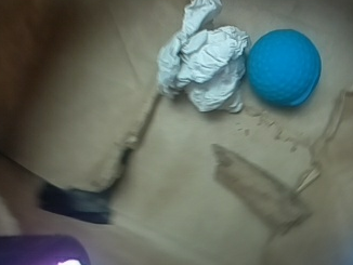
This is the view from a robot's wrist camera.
[request] How far into the scene is the teal ball at (x=284, y=67), counting from the camera?
[reply] 18.0 centimetres.
[request] For a two-finger grasp, how wide is the teal ball at (x=284, y=67)?
[reply] 3.8 centimetres.
